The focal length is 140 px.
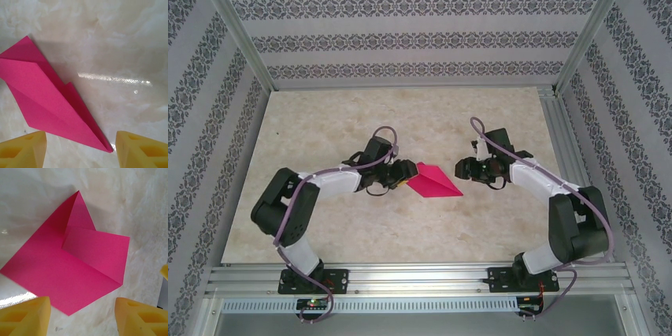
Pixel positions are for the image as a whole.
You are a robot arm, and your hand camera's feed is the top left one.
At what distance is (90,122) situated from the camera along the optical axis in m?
0.16

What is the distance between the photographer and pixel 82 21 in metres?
0.16

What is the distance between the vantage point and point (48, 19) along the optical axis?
0.617ft

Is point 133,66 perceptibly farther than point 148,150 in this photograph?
Yes

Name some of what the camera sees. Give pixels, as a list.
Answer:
- paper (45, 102)

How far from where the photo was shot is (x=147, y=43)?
5.29 inches

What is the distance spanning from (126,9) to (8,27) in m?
0.19

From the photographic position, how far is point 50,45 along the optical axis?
0.19 metres

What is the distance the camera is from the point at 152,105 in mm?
135

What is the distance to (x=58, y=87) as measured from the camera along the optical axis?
0.570 ft

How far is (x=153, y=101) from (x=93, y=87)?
65 millimetres

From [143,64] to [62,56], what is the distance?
0.10 metres

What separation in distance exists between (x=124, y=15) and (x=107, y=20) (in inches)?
0.69

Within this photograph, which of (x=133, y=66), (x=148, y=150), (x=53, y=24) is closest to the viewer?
(x=148, y=150)

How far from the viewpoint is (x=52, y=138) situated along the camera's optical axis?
7.70 inches

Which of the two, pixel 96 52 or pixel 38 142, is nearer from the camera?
pixel 38 142

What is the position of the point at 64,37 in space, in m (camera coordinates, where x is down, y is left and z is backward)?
(-0.060, 0.025, -0.177)

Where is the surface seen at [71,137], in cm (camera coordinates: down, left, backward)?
(6.9, 1.7, -17.7)
